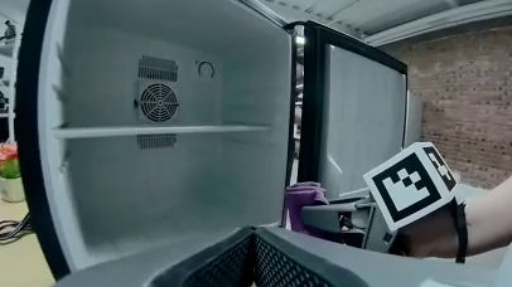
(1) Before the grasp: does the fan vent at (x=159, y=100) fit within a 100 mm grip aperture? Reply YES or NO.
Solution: YES
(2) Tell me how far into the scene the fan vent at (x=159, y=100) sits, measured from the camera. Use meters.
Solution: I'd say 0.377 m.
